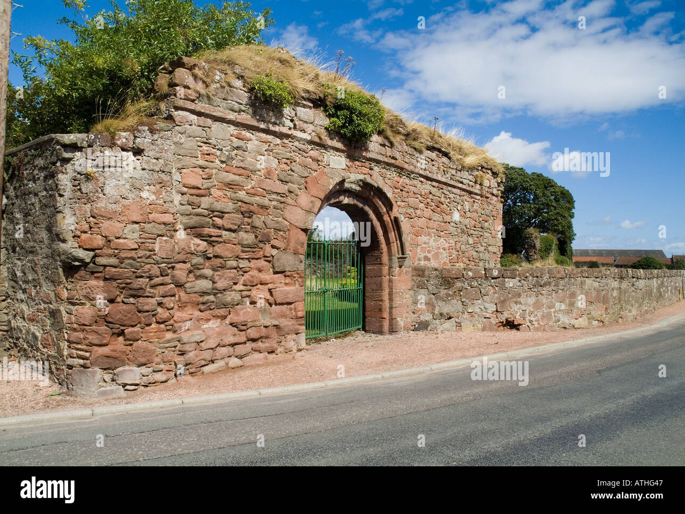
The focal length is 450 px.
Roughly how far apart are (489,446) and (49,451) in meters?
4.30

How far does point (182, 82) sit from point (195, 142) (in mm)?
924

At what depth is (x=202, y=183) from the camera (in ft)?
23.7

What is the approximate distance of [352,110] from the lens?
31.5 feet

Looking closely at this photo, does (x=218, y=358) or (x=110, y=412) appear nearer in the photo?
(x=110, y=412)

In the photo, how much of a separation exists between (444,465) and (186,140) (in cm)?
588

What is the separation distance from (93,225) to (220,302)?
7.25 feet

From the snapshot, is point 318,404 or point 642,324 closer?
point 318,404

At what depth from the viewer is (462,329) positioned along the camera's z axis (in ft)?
37.3

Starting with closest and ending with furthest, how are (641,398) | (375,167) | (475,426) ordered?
(475,426) → (641,398) → (375,167)

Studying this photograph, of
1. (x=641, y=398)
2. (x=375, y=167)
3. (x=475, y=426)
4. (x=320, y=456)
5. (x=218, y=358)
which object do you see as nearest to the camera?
(x=320, y=456)

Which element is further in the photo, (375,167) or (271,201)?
(375,167)

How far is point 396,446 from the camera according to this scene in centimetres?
438

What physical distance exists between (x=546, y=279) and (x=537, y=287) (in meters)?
0.33

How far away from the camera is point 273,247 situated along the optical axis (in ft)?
27.1

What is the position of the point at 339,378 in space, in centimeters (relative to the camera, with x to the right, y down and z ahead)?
(-4, 196, 734)

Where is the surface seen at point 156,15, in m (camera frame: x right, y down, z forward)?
(-3.59, -4.66, 8.73)

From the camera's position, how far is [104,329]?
6.29m

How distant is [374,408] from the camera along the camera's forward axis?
18.8 ft

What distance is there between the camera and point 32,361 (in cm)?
715

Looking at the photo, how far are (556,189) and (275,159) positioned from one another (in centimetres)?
3573

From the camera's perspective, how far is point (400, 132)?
1120 centimetres

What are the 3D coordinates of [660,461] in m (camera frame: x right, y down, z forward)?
(2.78, 1.79, 3.96)
